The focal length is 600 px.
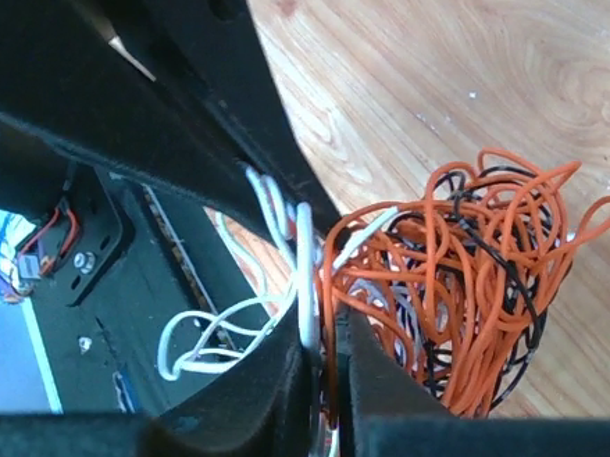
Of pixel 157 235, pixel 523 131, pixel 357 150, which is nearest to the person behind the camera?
pixel 523 131

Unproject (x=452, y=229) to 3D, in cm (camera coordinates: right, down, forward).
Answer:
(3.8, 0.0, 15.2)

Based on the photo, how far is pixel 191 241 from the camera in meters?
0.357

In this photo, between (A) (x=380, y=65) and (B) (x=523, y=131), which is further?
(A) (x=380, y=65)

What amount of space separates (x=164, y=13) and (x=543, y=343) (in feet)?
0.551

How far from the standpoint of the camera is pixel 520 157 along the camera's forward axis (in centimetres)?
22.6

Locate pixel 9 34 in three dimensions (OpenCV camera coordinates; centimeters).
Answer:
(-3.8, -2.5, 8.1)

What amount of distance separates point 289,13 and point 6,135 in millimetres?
197

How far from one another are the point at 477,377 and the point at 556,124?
12.6 cm

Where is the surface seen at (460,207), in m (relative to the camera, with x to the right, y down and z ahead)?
(0.042, -0.006, 0.156)

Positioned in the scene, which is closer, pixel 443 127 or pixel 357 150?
pixel 443 127

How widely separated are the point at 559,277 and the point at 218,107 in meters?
0.103

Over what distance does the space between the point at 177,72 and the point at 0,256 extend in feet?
1.432

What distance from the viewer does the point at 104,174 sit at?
421 mm

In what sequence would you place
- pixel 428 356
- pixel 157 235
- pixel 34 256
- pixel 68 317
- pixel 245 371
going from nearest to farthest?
pixel 245 371 → pixel 428 356 → pixel 157 235 → pixel 68 317 → pixel 34 256

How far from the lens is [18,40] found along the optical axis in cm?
8.3

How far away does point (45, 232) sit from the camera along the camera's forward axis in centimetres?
43.9

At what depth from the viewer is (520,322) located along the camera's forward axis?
14.4 cm

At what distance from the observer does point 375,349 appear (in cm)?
10.6

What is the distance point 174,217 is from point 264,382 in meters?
0.293

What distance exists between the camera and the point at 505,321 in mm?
141

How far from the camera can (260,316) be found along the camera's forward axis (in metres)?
0.305

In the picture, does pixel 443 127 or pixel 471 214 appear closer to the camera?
pixel 471 214
